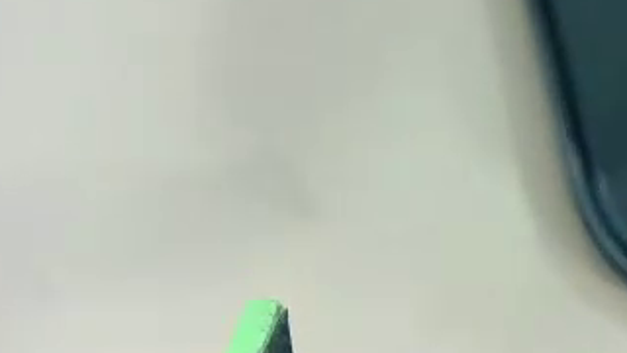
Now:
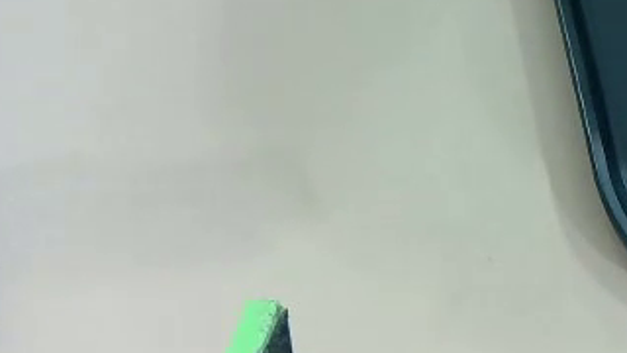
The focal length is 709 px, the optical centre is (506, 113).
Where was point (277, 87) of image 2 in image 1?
[251, 100]
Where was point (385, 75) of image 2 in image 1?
[358, 88]
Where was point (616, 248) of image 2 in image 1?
[593, 259]
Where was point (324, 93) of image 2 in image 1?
[298, 106]
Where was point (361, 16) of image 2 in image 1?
[335, 29]
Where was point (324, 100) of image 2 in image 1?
[298, 114]
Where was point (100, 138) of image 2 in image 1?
[75, 152]
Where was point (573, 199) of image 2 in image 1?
[549, 210]
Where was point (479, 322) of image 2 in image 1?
[455, 336]
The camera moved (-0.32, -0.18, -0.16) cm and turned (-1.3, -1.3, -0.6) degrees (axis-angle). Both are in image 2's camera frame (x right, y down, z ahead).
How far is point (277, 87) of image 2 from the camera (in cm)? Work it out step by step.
Match in image 1: (251, 100)
Lens distortion: too large to triangulate
Depth ≈ 25.1 cm
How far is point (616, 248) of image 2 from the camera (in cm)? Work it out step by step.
Match in image 1: (593, 259)
Lens distortion: small
With the camera's turn undone = (593, 259) rotated by (1.3, 1.3, 0.6) degrees = (608, 244)
Shift in x = 608 − 616 = -8 px, too small to triangulate
Depth ≈ 25.9 cm
